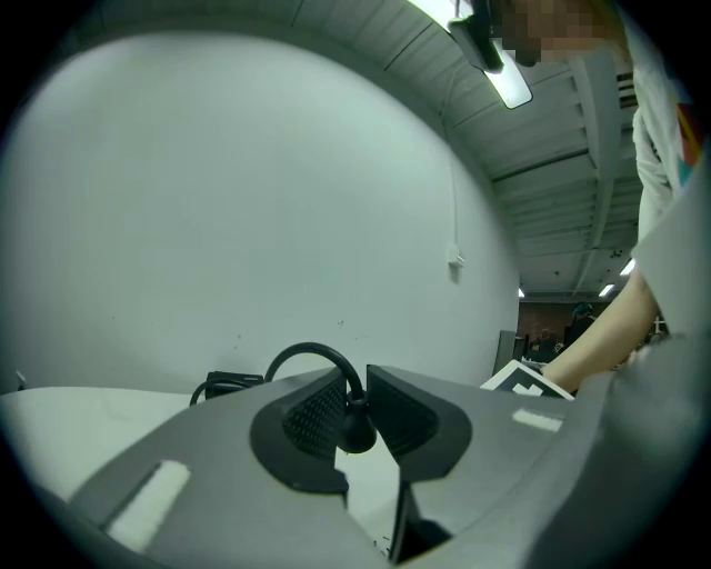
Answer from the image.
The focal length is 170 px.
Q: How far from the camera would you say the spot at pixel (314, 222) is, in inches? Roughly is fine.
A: Maybe 16 inches.
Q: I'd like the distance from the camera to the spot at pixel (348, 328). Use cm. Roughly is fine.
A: It's about 45 centimeters away.
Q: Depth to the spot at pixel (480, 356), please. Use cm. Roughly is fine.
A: 92 centimeters.
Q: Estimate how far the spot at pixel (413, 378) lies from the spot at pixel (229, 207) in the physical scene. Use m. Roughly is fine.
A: Somewhere around 0.46 meters.
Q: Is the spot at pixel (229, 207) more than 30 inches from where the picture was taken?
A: no
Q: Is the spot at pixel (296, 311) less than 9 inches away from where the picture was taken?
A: no
